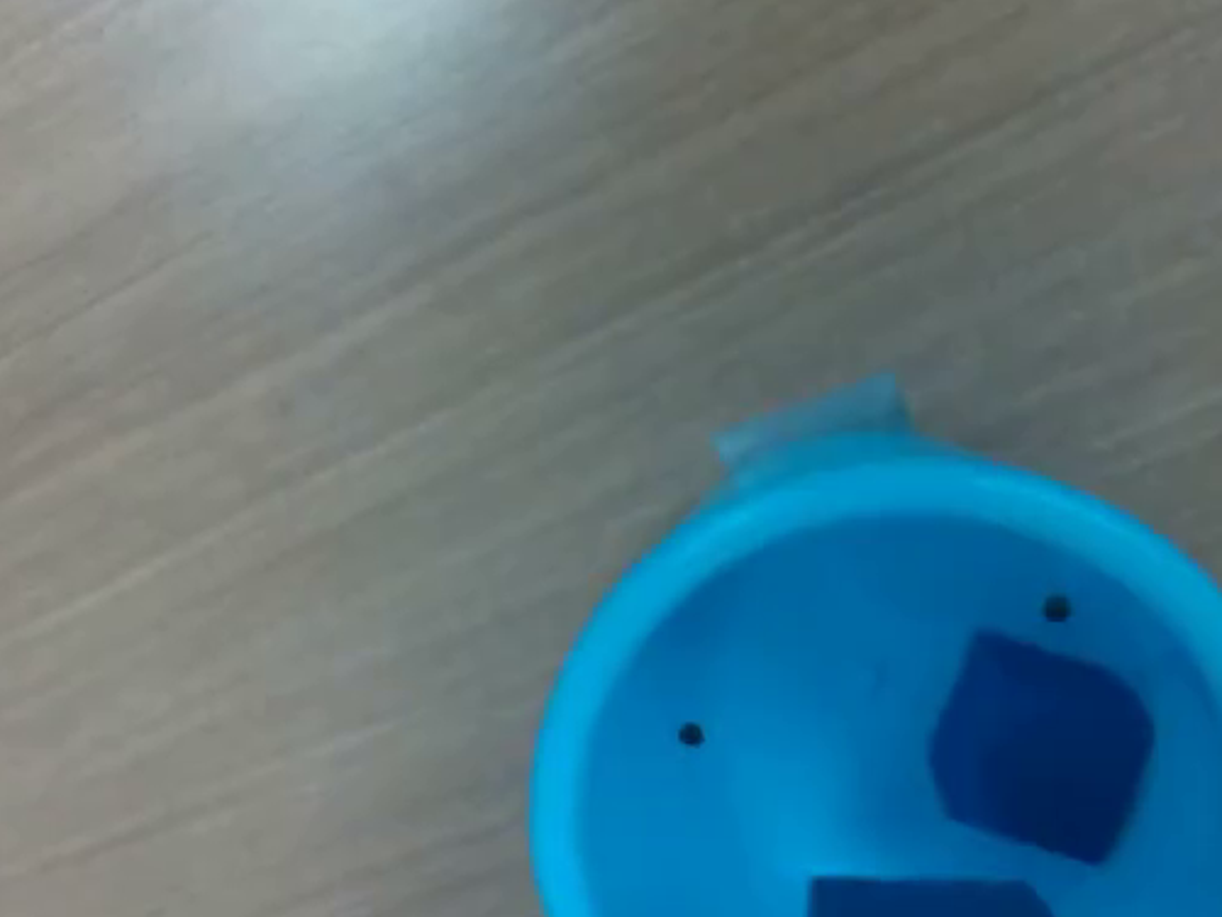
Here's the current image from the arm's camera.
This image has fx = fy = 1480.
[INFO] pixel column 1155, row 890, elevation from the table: 5 cm
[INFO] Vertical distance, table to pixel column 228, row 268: 0 cm
